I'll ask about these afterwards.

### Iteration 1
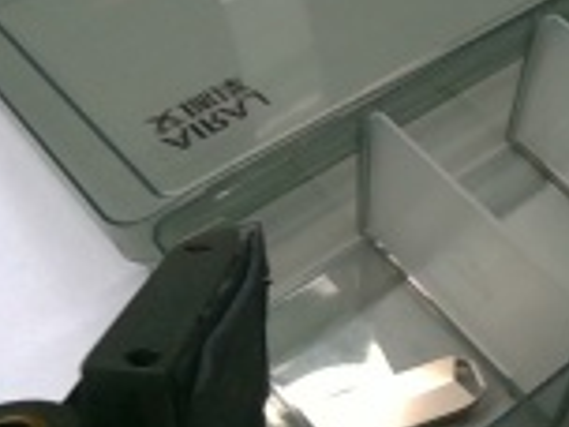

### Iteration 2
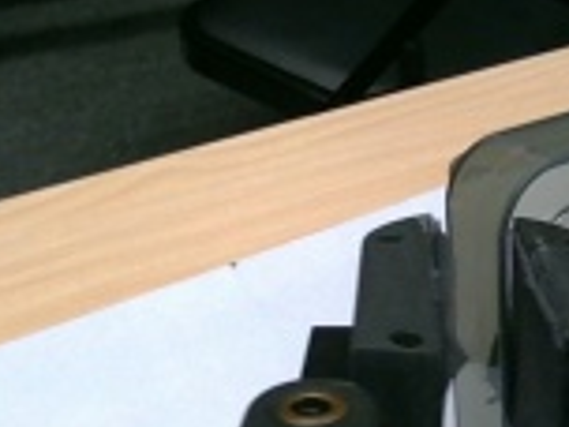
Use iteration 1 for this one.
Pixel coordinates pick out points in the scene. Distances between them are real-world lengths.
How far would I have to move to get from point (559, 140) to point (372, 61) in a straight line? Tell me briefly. Approximately 6.1 centimetres.
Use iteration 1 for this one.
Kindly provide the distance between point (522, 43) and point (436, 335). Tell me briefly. Around 6.8 centimetres, point to point.
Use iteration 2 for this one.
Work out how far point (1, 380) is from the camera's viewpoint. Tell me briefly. Roughly 26.8 centimetres from the viewpoint.
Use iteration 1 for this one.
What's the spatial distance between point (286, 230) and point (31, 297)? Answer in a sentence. I'd say 5.8 centimetres.
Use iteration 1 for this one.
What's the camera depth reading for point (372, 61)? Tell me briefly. Maybe 22.7 centimetres.
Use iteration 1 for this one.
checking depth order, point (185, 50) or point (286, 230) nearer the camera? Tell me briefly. Looks like point (286, 230).
